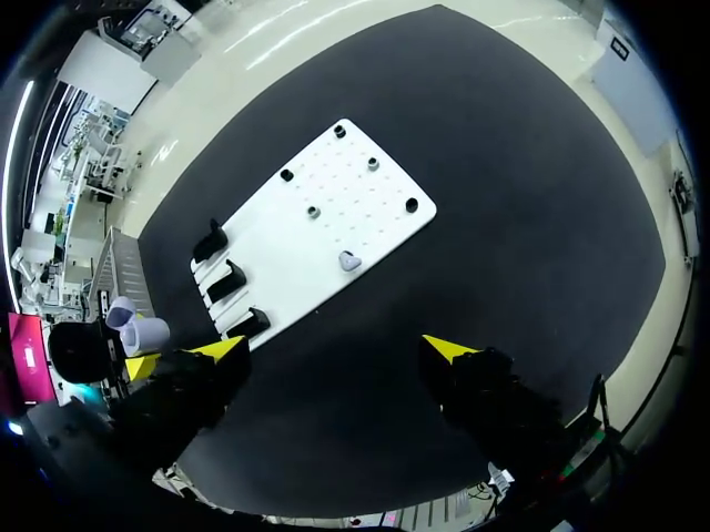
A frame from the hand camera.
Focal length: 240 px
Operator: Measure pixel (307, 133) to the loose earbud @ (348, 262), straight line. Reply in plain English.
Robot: The segment joining pixel (307, 133) and the loose earbud @ (348, 262) has a length of 18.5cm.
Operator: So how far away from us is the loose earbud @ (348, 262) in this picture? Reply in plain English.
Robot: The estimated depth of the loose earbud @ (348, 262) from the camera is 20.2cm.
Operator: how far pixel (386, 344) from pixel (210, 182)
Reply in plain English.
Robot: The distance of pixel (386, 344) from pixel (210, 182) is about 34.0cm.
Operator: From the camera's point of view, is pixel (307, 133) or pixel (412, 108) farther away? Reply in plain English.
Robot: Between pixel (412, 108) and pixel (307, 133), the more distant from the lens is pixel (307, 133).
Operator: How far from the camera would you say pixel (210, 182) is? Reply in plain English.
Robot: Looking through the camera, pixel (210, 182) is about 31.7cm away.
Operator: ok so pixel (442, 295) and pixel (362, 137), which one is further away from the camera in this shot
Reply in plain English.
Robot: Given pixel (442, 295) and pixel (362, 137), the farther one from the lens is pixel (362, 137).
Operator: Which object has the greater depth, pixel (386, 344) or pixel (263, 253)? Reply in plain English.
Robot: Of pixel (386, 344) and pixel (263, 253), the one with the larger depth is pixel (263, 253).
